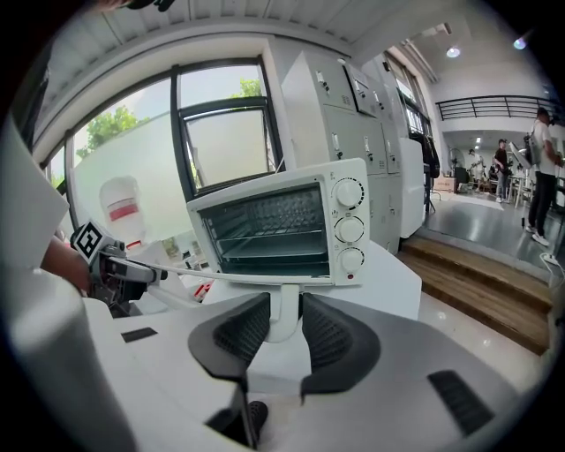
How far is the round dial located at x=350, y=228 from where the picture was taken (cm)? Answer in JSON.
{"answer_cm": 21.7}

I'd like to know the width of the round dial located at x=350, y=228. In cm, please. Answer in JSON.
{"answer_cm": 4.7}

